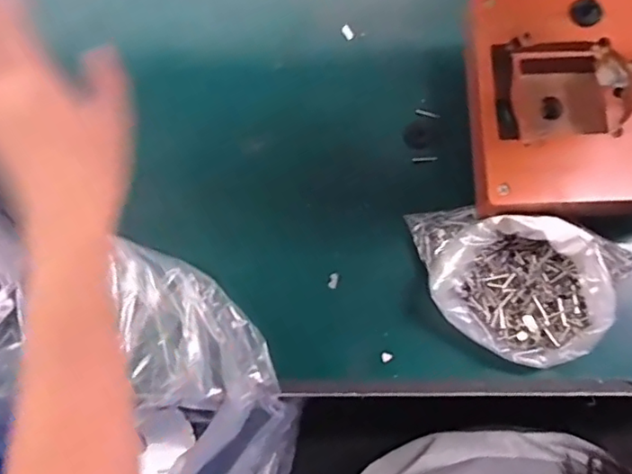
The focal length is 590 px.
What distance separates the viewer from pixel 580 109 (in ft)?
1.30

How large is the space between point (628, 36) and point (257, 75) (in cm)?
25.9

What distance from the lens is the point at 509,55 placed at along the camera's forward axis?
391mm

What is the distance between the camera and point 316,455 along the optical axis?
56.7cm

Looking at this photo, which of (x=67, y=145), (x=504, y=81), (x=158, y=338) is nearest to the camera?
(x=67, y=145)

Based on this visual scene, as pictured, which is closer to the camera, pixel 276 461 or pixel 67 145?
pixel 67 145

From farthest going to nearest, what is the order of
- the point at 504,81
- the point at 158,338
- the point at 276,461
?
1. the point at 276,461
2. the point at 158,338
3. the point at 504,81

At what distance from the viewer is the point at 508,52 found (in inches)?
15.35

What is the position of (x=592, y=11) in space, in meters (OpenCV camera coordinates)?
(0.184, -0.150, 0.384)

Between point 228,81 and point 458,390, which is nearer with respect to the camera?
point 458,390

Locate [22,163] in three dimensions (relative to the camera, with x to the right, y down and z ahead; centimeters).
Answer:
(-16.5, -4.2, 33.6)

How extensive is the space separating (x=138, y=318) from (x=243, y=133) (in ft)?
0.52

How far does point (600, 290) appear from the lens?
0.38m

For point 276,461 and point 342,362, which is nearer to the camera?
point 342,362

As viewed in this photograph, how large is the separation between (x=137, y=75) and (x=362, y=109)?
0.17 meters

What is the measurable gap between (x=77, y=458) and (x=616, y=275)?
1.193 feet

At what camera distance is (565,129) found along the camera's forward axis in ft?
1.30

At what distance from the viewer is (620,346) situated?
0.41 meters

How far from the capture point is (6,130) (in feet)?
1.08

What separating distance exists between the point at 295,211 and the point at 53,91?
19.3 centimetres

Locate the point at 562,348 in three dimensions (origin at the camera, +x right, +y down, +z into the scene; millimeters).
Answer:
(165, 74, 389)

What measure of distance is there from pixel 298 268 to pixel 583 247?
0.20 m

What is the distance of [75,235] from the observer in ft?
1.16
